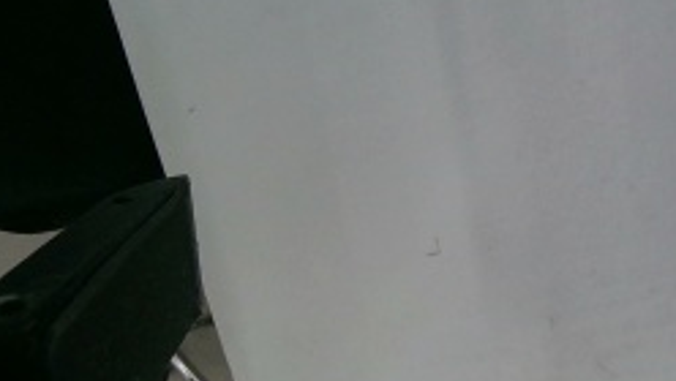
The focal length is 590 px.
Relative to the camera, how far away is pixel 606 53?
0.192 m

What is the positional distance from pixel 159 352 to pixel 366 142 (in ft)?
0.479

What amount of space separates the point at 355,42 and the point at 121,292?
15.6 centimetres

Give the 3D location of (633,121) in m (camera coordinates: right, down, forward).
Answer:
(0.104, -0.024, 0.196)

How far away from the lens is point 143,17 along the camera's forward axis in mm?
231

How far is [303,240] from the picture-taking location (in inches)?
9.50

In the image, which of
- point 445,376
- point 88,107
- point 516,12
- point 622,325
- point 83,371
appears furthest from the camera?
point 88,107

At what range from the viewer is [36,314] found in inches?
2.50

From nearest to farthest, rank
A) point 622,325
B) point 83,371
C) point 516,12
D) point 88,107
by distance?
point 83,371 < point 516,12 < point 622,325 < point 88,107

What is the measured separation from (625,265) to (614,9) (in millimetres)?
93

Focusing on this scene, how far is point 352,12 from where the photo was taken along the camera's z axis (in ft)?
0.690

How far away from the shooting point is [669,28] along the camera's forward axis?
0.604ft

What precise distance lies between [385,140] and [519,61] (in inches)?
2.22

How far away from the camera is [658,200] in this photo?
201 mm

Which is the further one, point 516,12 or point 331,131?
point 331,131

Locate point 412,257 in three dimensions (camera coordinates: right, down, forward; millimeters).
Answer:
(30, 26, 231)

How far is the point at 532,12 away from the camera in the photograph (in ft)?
0.637

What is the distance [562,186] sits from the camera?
20.9 centimetres

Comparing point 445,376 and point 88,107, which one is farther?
point 88,107

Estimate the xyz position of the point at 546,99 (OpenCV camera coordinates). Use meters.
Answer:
(0.074, -0.032, 0.201)

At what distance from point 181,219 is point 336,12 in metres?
0.138

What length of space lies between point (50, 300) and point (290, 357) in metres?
0.202

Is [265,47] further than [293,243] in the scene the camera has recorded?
No
